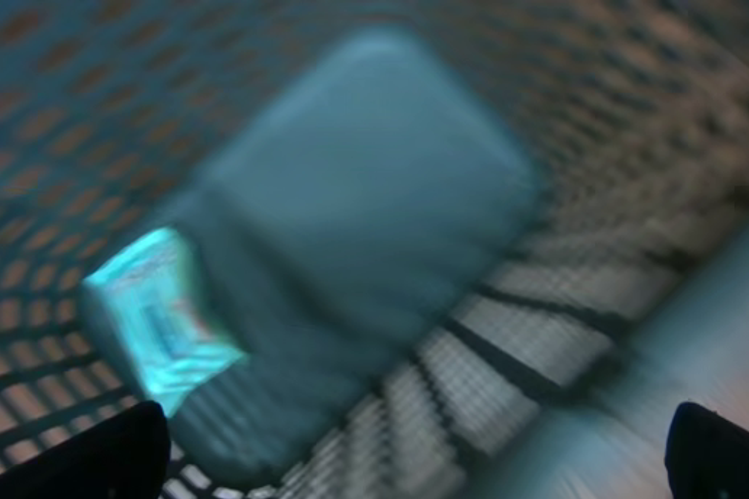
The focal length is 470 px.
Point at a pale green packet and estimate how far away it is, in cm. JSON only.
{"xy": [179, 343], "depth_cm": 36.1}
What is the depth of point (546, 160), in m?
0.367
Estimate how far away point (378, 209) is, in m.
0.397
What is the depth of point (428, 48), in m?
0.389
